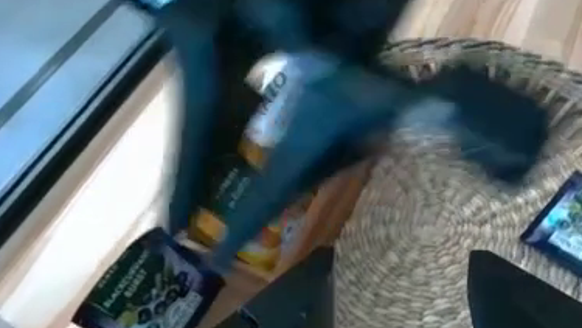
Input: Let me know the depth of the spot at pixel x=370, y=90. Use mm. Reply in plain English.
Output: The distance between the lens and the spot at pixel x=370, y=90 is 162 millimeters.
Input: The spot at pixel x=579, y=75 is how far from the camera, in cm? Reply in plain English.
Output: The spot at pixel x=579, y=75 is at a depth of 38.2 centimeters.
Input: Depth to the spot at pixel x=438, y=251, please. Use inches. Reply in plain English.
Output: The spot at pixel x=438, y=251 appears at a camera distance of 12.6 inches.
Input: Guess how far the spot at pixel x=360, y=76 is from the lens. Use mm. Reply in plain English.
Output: The camera sees the spot at pixel x=360, y=76 at a depth of 164 millimeters.
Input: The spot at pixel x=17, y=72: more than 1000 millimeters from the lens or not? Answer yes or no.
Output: Yes
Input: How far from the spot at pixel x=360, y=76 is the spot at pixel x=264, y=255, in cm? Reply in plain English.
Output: The direct distance between the spot at pixel x=264, y=255 and the spot at pixel x=360, y=76 works out to 16.8 centimeters.
